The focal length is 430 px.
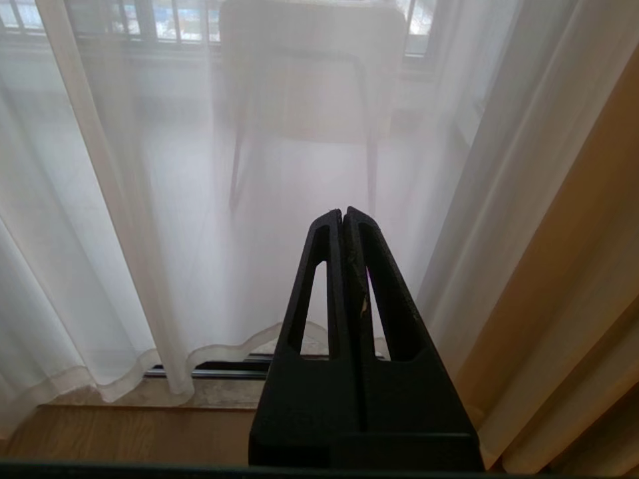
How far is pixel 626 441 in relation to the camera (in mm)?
765

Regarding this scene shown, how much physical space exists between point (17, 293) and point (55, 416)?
372 mm

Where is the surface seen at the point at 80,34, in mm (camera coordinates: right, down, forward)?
(-274, -234, 480)

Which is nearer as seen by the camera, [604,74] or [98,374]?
[604,74]

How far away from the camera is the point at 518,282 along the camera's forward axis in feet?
2.281

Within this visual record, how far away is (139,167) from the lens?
0.611m

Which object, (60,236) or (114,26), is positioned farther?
(60,236)

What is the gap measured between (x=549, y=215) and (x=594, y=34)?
0.759 ft

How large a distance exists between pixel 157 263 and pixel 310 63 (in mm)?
420

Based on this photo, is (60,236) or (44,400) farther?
(44,400)

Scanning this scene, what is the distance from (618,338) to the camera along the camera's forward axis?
0.665m

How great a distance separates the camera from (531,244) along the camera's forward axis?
633 millimetres

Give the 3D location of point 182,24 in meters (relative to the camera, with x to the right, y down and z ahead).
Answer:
(-0.171, -0.267, 0.524)

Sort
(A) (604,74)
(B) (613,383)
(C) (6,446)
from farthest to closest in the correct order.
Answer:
(C) (6,446) > (B) (613,383) > (A) (604,74)

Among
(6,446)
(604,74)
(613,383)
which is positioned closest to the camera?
(604,74)

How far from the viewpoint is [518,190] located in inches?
24.03

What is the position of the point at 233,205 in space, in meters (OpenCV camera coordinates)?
(-0.146, -0.057, 0.724)

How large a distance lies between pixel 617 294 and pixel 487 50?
39.4 cm

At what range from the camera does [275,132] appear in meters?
0.648

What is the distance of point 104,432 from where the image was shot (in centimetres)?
99.4

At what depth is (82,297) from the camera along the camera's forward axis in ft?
2.794

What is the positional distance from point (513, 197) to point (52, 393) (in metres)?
1.116

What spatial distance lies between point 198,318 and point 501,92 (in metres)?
0.704
